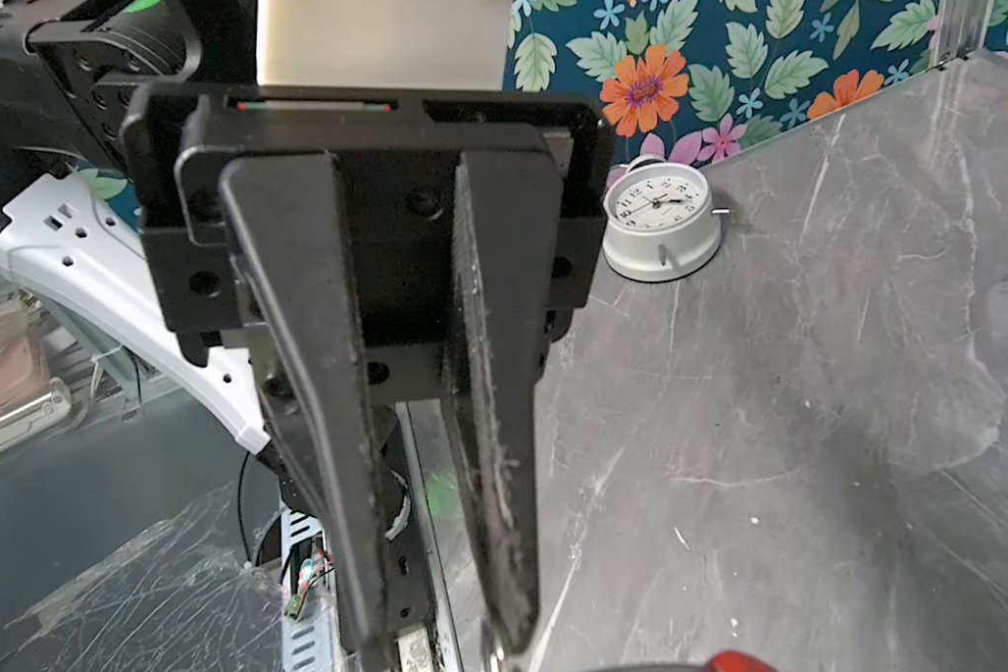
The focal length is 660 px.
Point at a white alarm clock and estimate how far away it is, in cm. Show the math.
Position in the image: (663, 223)
Opposite edges: (661, 160), (661, 281)
Size in pixels = 281 - 160 = 121 px
True size ≈ 12.2 cm
Distance from the camera = focal length * true size / size in pixels = 660 * 12.2 / 121 = 66.5 cm
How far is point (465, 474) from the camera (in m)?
0.109
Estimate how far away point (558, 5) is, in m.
0.659
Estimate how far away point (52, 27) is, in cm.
22.9
